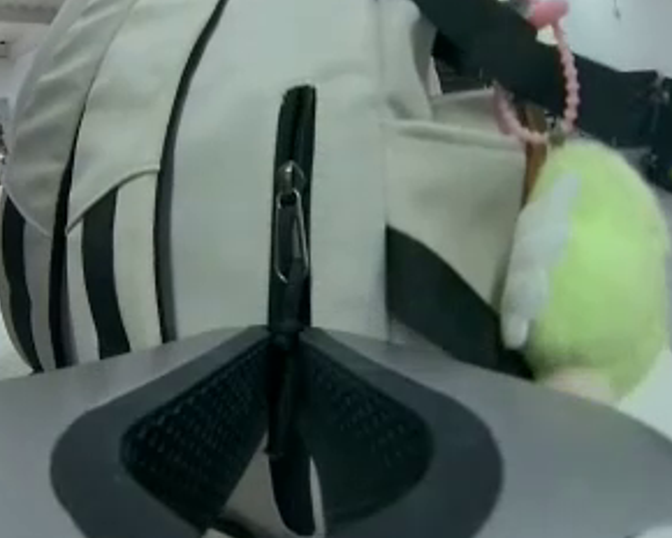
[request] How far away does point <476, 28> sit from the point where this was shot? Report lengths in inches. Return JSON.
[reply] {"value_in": 4.2}
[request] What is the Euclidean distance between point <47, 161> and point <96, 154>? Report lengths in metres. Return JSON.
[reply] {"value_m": 0.052}
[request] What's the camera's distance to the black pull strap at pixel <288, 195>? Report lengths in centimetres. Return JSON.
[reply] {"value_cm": 11.3}
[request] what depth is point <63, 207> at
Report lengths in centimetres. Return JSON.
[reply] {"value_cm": 14.6}
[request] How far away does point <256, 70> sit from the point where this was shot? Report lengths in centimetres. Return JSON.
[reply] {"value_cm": 11.6}
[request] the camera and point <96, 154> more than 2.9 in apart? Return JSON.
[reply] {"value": true}
